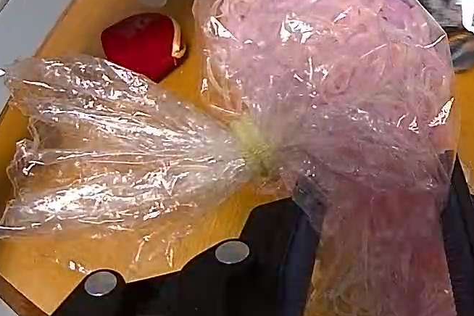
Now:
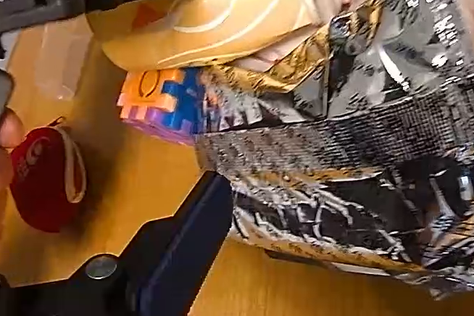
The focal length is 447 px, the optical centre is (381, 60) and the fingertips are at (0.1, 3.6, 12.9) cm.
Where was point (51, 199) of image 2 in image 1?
[152, 52]
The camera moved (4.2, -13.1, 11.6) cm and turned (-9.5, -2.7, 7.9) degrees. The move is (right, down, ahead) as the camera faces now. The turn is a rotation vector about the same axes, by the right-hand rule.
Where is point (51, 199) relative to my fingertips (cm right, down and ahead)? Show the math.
In image 1: (152, 52)
Lens distortion: too large to triangulate
Depth by eye ≈ 20.6 cm
Right of the camera ≈ -20.1 cm
Down from the camera ≈ 8.4 cm
Offset = (right, down, depth) − fingertips = (-20.1, 8.4, 20.6) − (0.1, 3.6, 12.9) = (-20.2, 4.8, 7.7) cm
Between the fingers? no
